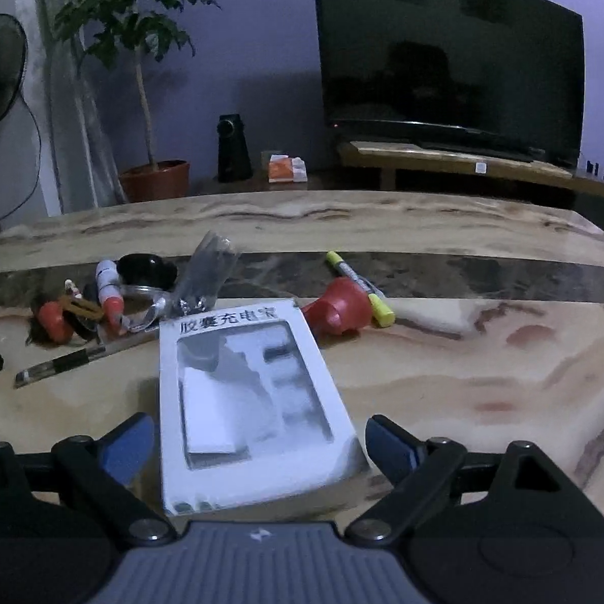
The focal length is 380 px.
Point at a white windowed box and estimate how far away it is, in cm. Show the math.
Location: (251, 399)
Opposite edges: (159, 416), (336, 386)
Apparent size = √((336 − 159)² + (416 − 386)²) = 180 px
Real size ≈ 7.9 cm
Depth = focal length × real size / apparent size = 380 × 7.9 / 180 = 16.7 cm
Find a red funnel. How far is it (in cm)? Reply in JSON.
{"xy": [337, 308], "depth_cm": 26.7}
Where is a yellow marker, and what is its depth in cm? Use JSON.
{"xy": [382, 312], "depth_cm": 27.7}
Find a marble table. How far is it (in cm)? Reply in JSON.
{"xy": [489, 363], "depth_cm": 23.9}
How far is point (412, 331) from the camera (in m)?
0.28
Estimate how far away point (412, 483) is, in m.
0.07
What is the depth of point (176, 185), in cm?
116.6
